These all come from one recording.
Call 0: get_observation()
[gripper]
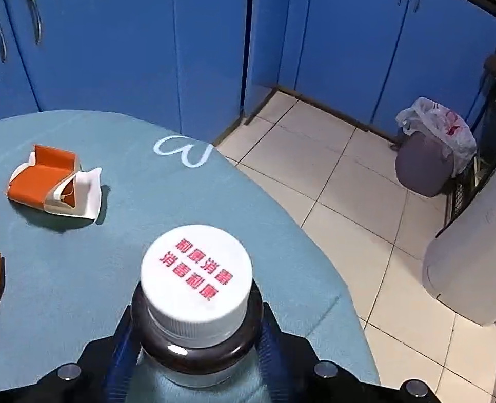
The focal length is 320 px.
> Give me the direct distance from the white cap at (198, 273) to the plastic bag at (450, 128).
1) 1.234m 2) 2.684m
1
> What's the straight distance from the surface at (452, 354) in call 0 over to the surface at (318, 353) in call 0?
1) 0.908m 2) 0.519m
1
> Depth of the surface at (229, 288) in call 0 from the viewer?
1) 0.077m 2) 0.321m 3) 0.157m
1
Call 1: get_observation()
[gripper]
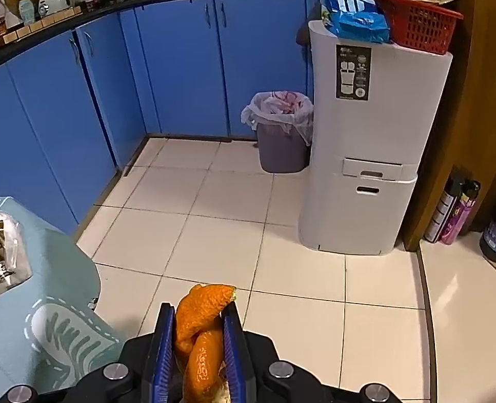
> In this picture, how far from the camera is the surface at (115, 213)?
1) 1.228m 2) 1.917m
1
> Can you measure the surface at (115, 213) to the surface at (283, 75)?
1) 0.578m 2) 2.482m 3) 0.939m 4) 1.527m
3
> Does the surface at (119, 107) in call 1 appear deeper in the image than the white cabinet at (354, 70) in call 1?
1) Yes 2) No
1
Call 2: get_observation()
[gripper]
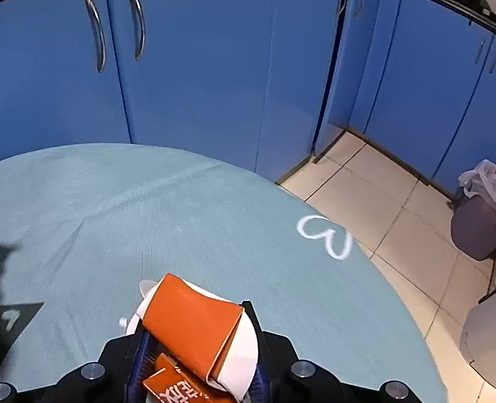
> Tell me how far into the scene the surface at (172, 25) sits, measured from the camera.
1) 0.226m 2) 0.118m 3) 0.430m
3
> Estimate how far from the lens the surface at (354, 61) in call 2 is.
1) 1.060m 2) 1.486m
1
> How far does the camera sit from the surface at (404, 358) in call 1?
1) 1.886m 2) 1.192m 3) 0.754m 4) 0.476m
3
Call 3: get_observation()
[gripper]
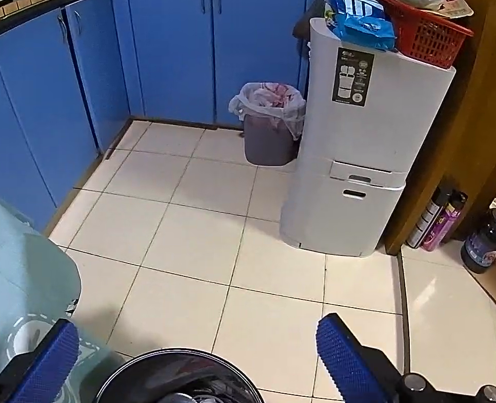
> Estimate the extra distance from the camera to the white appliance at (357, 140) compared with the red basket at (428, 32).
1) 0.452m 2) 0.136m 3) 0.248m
3
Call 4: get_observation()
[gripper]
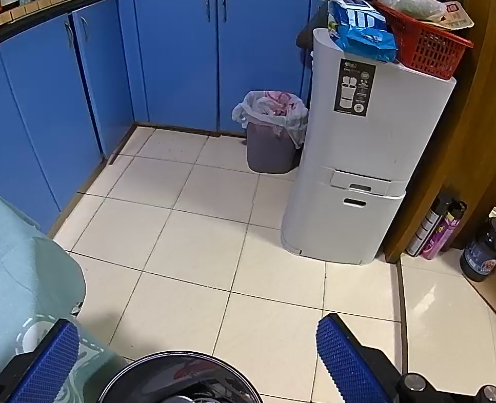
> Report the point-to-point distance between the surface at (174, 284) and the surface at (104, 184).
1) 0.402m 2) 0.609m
2
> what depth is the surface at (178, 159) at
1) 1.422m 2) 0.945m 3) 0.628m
1
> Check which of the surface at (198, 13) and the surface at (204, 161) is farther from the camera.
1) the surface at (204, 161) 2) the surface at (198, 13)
1
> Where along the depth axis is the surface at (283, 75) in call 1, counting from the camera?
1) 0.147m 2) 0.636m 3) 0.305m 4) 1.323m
4
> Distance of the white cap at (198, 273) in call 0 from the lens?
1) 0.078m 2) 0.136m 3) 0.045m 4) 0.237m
1
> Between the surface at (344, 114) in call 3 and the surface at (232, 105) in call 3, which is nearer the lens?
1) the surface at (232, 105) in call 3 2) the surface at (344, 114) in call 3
2
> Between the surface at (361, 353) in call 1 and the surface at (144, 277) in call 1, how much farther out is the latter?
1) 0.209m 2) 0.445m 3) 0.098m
1
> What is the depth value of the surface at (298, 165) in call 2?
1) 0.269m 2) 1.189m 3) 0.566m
2
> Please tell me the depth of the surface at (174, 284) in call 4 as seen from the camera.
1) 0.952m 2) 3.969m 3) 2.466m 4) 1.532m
1
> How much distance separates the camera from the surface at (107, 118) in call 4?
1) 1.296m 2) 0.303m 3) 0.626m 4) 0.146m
1
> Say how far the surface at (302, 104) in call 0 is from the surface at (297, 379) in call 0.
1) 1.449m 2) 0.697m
1
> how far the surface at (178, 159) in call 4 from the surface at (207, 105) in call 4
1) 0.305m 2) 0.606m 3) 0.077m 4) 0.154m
1
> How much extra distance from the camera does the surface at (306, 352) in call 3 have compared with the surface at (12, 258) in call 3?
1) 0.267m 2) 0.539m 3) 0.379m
2
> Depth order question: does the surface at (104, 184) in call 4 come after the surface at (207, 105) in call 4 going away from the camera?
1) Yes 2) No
2
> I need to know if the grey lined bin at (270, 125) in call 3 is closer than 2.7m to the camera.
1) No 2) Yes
2
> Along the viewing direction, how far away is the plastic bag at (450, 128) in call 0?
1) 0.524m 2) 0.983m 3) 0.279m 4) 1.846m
2
